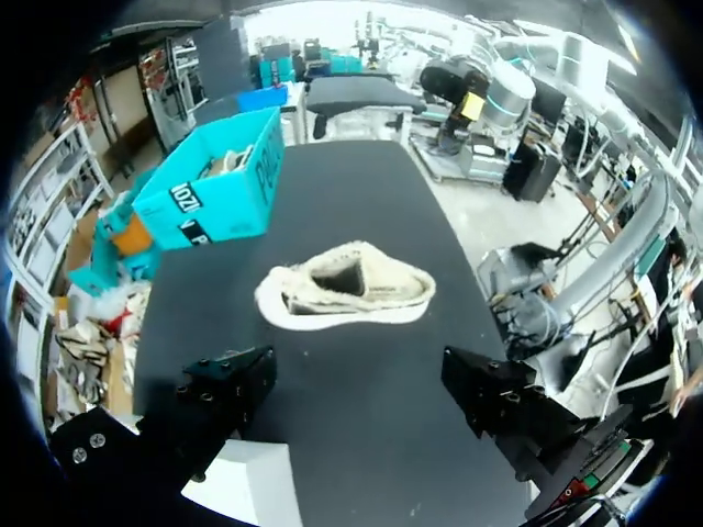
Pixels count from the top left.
> how far pixel 534,254 from pixel 516,359
Use centimeters. Just the number.
52.3
> Distance of pixel 532,251 relative to pixel 379,466? Use centimeters. Just the number.
109.0
> Could you tell me how far apart pixel 293,354 and pixel 527,306 really are? Use centimeters. Just the number.
106.5
> Guess how far pixel 532,251 is from the lens. Use centimeters. Just the number.
87.9
> Which would the camera see as farther away: pixel 534,254 or pixel 293,354?
pixel 534,254
